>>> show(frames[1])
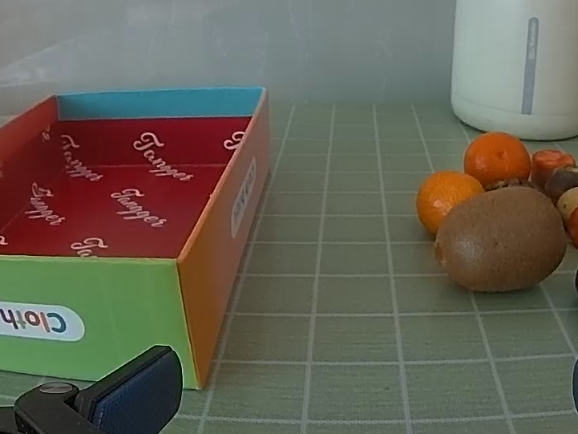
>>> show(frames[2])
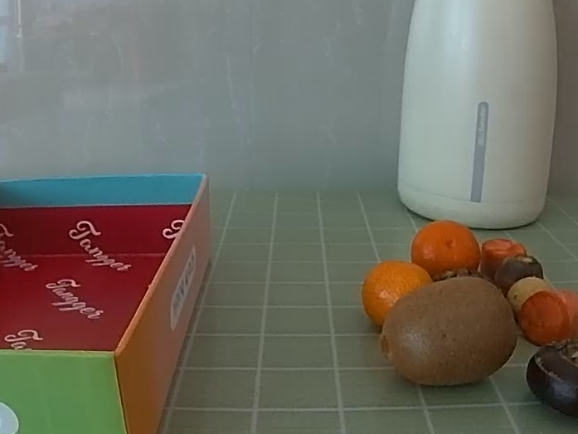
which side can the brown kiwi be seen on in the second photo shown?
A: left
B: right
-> B
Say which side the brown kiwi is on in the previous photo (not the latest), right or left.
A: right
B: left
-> A
